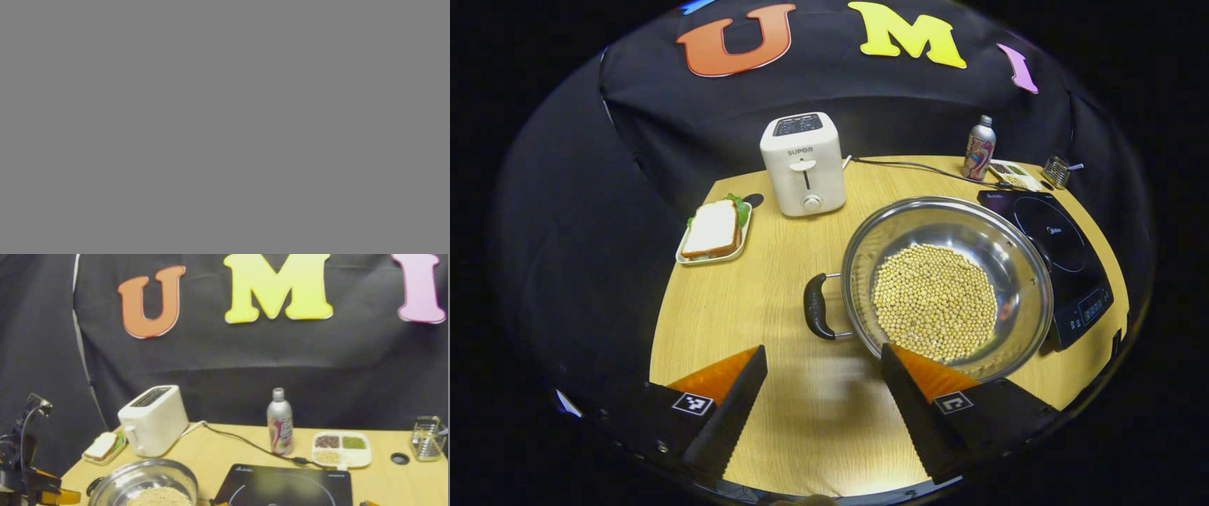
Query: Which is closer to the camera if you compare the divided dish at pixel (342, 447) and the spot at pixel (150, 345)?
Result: The divided dish at pixel (342, 447) is nearer.
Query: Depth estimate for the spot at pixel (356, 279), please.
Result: It's 24 inches away.
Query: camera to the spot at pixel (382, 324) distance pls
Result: Maybe 24 inches.
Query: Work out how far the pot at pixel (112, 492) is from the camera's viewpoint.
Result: The depth is 18 inches.
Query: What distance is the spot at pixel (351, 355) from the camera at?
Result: Roughly 27 inches from the viewpoint.
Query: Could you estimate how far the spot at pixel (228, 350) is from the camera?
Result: Somewhere near 33 inches.
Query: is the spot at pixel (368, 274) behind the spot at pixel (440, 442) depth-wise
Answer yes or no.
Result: yes
